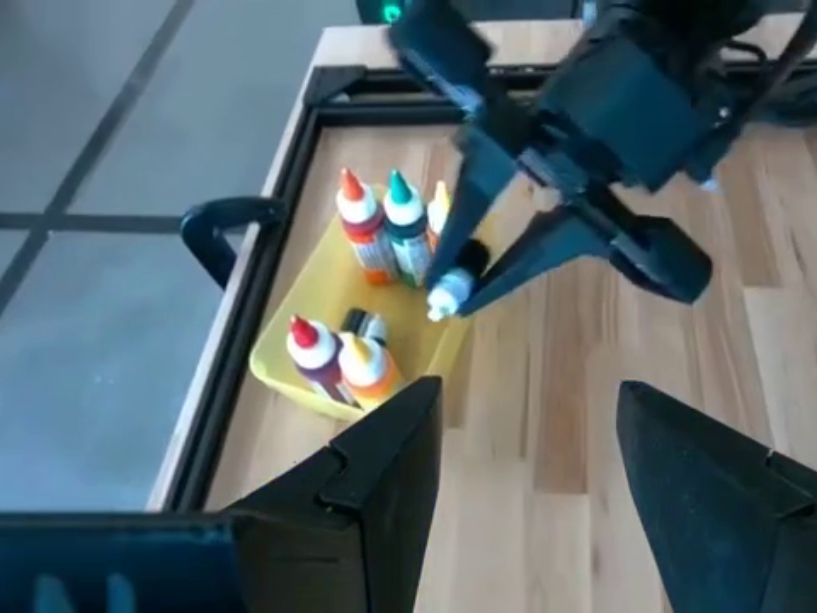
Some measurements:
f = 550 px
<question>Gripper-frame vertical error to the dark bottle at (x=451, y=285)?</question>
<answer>down by 0.024m</answer>
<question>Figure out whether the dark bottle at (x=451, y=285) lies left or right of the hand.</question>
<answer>left</answer>
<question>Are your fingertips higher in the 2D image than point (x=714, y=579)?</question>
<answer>yes</answer>
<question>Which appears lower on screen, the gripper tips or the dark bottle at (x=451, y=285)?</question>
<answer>the gripper tips</answer>
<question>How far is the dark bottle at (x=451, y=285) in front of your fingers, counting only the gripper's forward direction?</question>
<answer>0.160m</answer>
